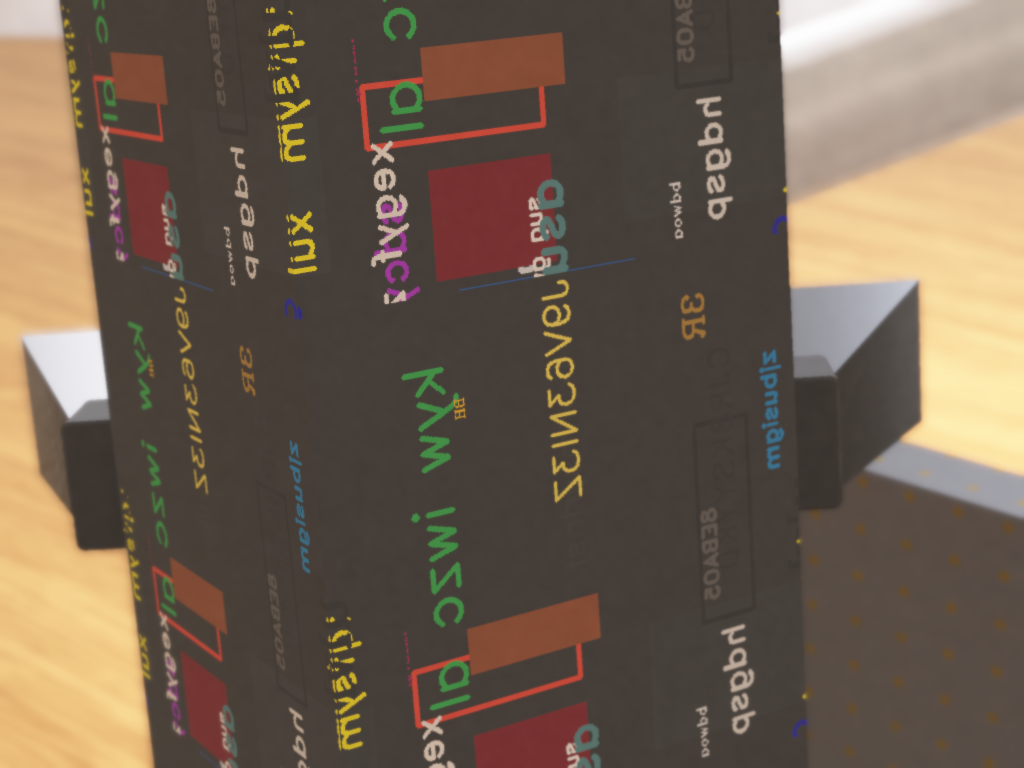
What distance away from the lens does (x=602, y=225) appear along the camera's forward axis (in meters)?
0.23

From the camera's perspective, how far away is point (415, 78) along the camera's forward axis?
213 mm

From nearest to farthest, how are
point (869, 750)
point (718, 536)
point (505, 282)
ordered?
point (505, 282)
point (718, 536)
point (869, 750)

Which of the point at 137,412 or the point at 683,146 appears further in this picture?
the point at 137,412

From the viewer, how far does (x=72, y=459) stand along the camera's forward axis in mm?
284

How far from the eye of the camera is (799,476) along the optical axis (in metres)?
0.28

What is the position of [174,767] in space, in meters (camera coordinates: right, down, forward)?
(-0.048, 0.055, 0.279)

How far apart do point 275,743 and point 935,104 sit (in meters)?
0.32

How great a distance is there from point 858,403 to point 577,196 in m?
0.09

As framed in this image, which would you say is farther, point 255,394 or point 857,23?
point 857,23

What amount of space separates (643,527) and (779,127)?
0.171ft

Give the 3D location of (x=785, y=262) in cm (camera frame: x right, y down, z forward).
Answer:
(3.4, -1.5, 24.4)

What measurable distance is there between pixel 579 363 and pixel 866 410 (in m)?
0.08

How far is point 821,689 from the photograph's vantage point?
0.49 meters

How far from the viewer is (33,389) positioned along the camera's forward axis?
0.33m

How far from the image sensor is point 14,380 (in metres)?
2.66

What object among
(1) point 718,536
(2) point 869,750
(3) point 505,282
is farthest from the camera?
(2) point 869,750

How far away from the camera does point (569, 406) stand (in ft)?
0.76

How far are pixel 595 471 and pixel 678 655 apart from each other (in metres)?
0.03

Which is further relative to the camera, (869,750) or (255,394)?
(869,750)

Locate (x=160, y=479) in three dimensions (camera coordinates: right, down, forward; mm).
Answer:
(-47, 13, 261)

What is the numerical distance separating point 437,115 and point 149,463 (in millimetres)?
75

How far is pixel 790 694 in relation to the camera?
0.26 meters
